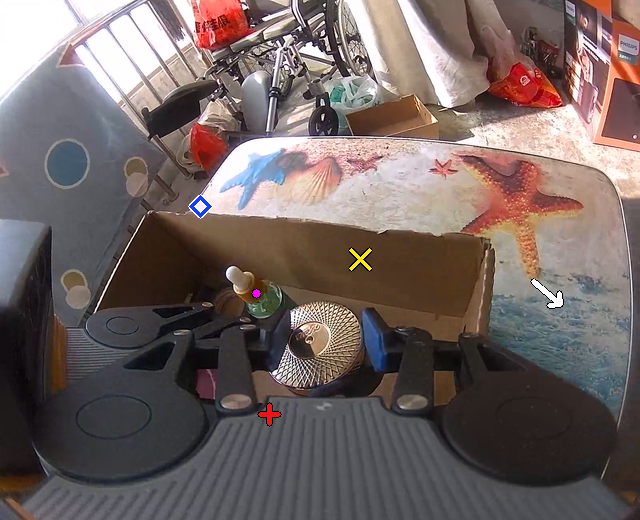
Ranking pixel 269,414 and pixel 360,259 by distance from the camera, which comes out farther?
pixel 360,259
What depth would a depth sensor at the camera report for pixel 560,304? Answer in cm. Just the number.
20.5
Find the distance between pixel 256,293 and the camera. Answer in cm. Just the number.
22.8
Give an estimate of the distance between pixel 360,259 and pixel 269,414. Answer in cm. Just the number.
16.0
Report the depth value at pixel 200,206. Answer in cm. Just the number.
46.1
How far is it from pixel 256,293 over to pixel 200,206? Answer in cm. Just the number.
29.6
